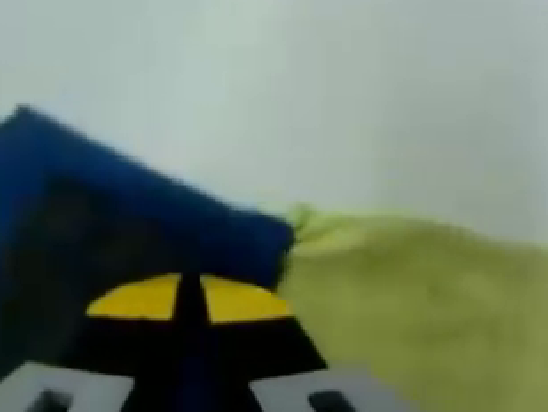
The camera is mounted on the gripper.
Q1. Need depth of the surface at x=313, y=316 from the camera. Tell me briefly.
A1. Looks like 6.0 inches.

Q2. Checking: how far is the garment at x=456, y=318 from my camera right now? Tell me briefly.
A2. Maybe 6.1 inches.

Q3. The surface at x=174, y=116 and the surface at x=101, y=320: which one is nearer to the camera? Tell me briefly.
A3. The surface at x=101, y=320 is nearer the lens.

